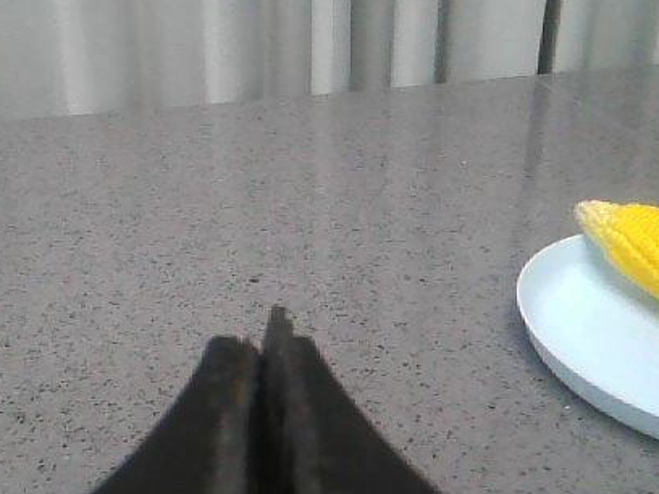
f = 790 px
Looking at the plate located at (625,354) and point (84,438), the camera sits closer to point (84,438).
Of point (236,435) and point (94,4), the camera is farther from point (94,4).
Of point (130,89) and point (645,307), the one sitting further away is point (130,89).
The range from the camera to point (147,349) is 403 mm.
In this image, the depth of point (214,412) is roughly 94 mm.
